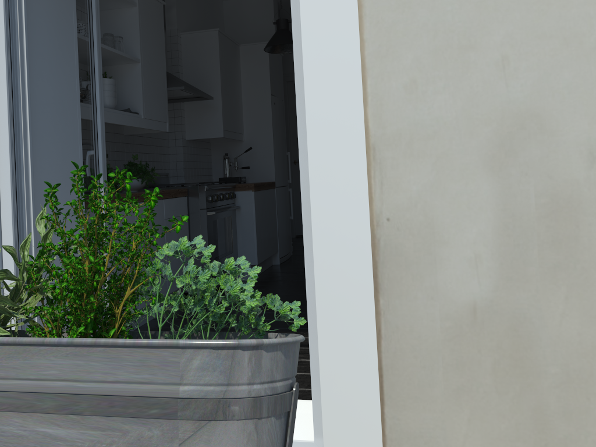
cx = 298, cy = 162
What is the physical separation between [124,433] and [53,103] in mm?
11587

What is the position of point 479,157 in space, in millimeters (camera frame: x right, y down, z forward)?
(488, -13, 1374)

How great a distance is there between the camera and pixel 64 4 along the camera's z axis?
10999mm

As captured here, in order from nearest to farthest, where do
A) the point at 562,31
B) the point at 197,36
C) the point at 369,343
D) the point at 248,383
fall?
the point at 248,383, the point at 562,31, the point at 369,343, the point at 197,36

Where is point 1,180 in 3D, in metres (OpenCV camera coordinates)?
(-1.11, 0.07, 1.92)

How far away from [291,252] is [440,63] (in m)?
4.81

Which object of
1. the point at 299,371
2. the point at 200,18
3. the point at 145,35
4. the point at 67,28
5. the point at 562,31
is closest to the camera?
the point at 562,31

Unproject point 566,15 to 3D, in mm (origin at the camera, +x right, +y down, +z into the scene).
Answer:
(698, -383, 1335)

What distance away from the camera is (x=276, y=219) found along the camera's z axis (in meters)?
5.39

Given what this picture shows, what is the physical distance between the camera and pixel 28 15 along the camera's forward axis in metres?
11.4

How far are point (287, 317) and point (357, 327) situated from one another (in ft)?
3.15

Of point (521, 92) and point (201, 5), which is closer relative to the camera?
point (521, 92)

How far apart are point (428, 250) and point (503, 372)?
370 mm

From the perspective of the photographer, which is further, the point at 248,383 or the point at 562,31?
the point at 562,31

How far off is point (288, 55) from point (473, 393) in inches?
267

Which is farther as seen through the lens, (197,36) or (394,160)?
(197,36)

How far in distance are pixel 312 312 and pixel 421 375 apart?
41 centimetres

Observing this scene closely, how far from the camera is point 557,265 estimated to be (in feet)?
4.37

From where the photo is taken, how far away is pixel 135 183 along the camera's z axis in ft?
11.6

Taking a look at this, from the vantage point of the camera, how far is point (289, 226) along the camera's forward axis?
19.3 feet

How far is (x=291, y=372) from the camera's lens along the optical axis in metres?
0.54

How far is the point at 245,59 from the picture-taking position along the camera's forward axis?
18.1 ft

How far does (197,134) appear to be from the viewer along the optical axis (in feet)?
16.1
